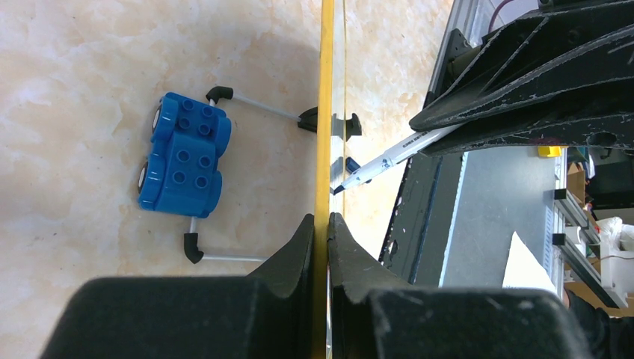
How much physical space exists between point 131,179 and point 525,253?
70.8 centimetres

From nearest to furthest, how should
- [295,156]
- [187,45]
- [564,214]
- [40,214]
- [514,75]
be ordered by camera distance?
[514,75] → [40,214] → [187,45] → [295,156] → [564,214]

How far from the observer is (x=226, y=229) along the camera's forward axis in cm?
28.7

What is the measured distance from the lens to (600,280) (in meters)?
0.85

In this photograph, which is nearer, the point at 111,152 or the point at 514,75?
the point at 514,75

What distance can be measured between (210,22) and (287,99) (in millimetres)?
104

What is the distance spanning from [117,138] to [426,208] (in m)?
0.39

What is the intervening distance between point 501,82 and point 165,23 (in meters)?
0.27

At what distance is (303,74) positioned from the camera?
1.208 feet

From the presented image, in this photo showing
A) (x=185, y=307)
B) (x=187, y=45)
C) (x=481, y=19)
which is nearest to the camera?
(x=185, y=307)

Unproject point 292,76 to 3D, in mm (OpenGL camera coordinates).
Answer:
(-33, 114, -358)

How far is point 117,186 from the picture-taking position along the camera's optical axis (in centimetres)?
24.0

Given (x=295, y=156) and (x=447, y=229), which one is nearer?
(x=295, y=156)

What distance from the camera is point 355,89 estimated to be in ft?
1.38

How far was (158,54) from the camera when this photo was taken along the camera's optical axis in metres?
0.27

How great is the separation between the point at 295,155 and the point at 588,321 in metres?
1.00

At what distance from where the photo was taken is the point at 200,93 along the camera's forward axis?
0.29 meters

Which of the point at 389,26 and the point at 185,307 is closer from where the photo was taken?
the point at 185,307

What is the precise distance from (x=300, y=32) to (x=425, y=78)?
0.820 ft

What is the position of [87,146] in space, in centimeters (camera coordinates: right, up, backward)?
(-17.1, 2.4, -23.2)

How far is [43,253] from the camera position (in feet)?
0.69

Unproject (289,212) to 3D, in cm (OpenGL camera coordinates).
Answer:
(-3.3, -3.3, -33.0)

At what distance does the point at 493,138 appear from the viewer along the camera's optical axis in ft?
0.51
